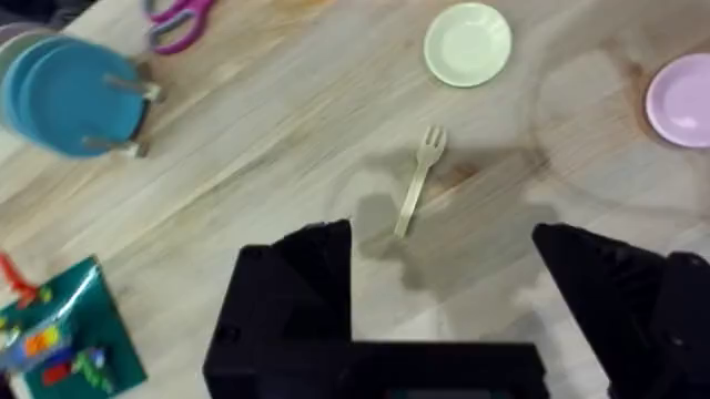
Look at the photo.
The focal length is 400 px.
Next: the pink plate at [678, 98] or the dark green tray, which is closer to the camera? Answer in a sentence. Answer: Of the pink plate at [678, 98] and the dark green tray, the camera is closer to the pink plate.
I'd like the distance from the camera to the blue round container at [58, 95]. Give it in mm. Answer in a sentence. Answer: Measured from the camera, the blue round container at [58, 95] is 380 mm away.
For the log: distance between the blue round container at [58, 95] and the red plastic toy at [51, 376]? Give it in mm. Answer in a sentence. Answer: Going straight from the blue round container at [58, 95] to the red plastic toy at [51, 376] covers 327 mm.
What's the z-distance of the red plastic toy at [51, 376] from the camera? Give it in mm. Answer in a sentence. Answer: The red plastic toy at [51, 376] sits 474 mm from the camera.
